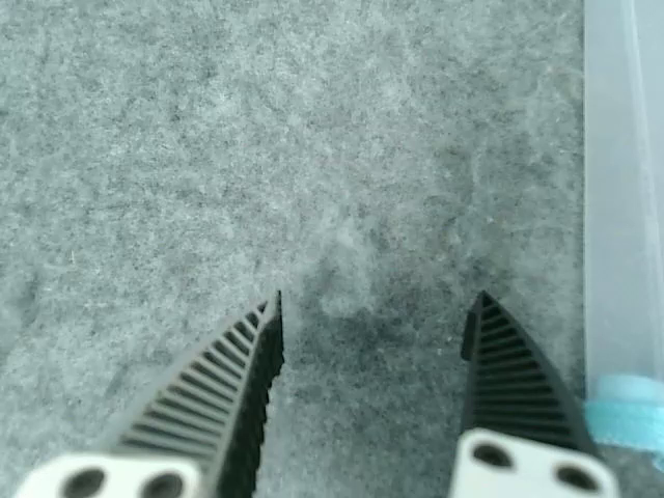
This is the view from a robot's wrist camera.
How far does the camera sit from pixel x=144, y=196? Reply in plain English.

In camera coordinates, pixel x=144, y=196 has a depth of 16.0 centimeters.

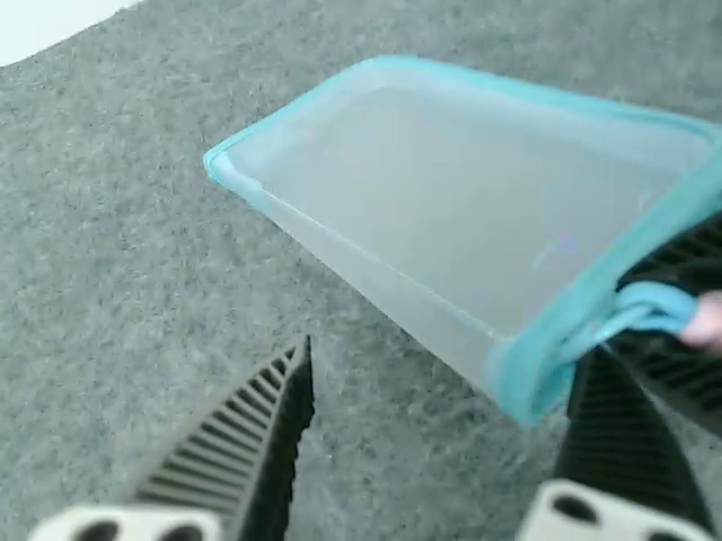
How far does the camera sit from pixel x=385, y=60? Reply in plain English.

In camera coordinates, pixel x=385, y=60 has a depth of 31.4 centimeters.

